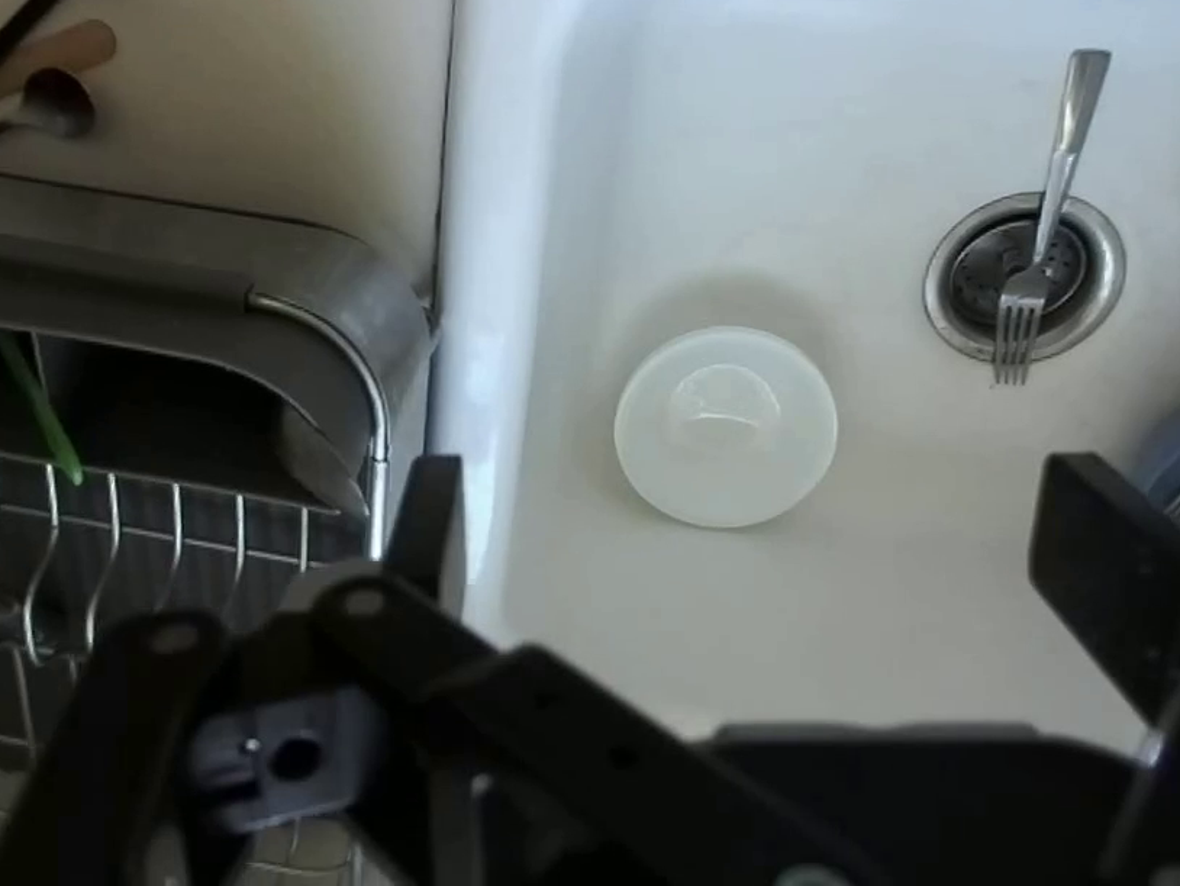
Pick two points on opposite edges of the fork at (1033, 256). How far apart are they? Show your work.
True size ≈ 20.4 cm
Endpoints: (1000, 383), (1089, 49)
Apparent size = √((1089 − 1000)² + (383 − 49)²) = 346 px
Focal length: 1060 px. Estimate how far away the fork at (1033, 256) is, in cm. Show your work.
Depth = focal length × true size / apparent size = 1060 × 20.4 / 346 = 62.5 cm
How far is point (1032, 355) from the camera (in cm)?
66.1
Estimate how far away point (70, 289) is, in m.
0.360
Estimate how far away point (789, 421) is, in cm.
65.5
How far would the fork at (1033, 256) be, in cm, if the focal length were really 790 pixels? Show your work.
Depth = focal length × true size / apparent size = 790 × 20.4 / 346 = 46.6 cm
